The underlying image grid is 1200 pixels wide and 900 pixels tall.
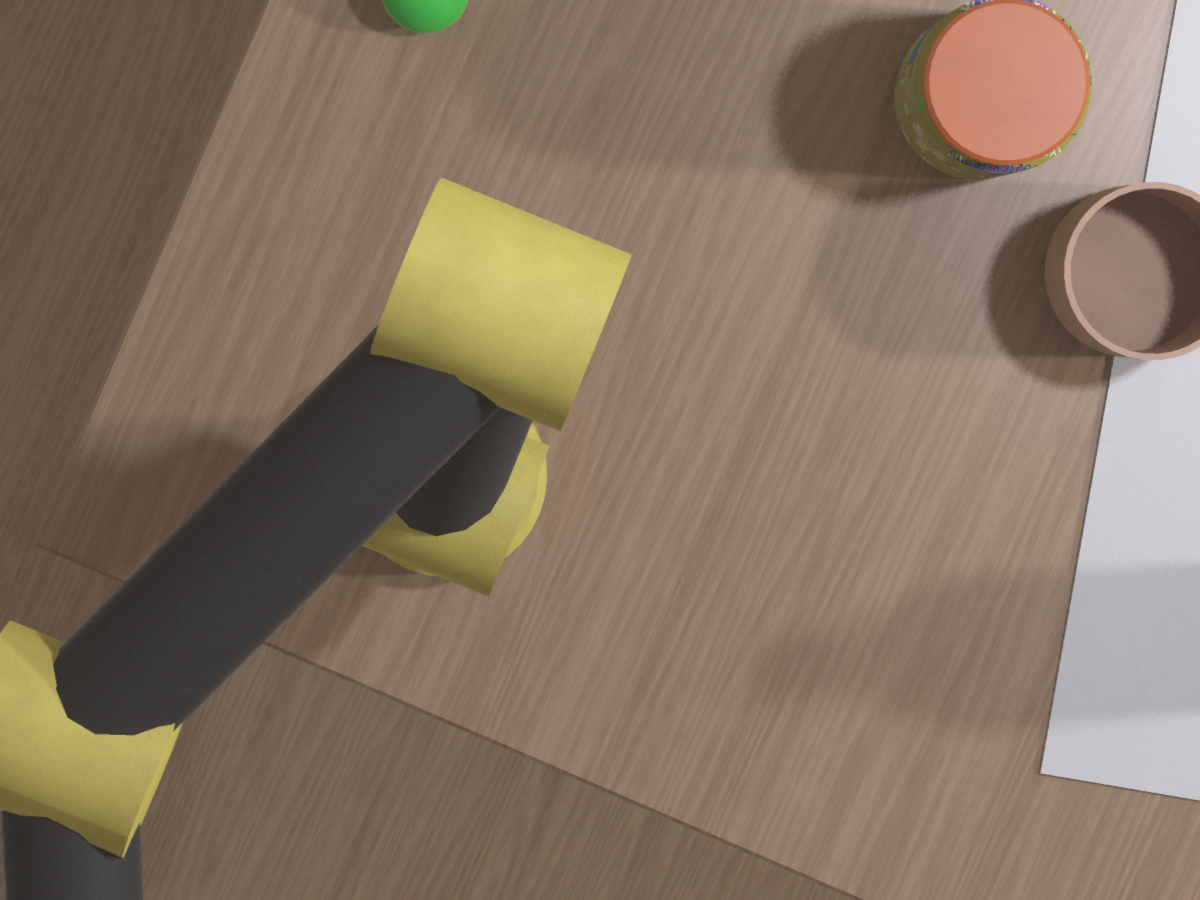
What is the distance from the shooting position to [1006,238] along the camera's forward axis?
1.998 metres

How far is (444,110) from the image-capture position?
199.5 cm

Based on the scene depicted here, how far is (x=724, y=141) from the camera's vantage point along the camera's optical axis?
1.996m

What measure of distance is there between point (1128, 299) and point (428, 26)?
361 millimetres

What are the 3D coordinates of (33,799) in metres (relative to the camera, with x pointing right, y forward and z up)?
(-0.227, 1.657, -0.140)

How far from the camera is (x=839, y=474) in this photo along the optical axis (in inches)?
78.85

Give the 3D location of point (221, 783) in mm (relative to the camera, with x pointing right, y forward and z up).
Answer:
(-251, 2746, -221)

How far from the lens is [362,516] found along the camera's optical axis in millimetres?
1608

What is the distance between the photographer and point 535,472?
1.833m

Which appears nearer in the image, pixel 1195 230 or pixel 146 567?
pixel 146 567

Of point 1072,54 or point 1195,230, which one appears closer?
point 1072,54

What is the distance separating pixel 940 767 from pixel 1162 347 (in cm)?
23.1

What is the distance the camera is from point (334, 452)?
62.76 inches

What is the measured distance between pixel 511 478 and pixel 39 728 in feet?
0.904

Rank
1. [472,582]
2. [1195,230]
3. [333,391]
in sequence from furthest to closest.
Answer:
1. [1195,230]
2. [472,582]
3. [333,391]

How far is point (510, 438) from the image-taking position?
1692mm

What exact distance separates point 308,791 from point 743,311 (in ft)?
2.772

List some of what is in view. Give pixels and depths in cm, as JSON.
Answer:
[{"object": "jar", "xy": [993, 89], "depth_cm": 184.8}]
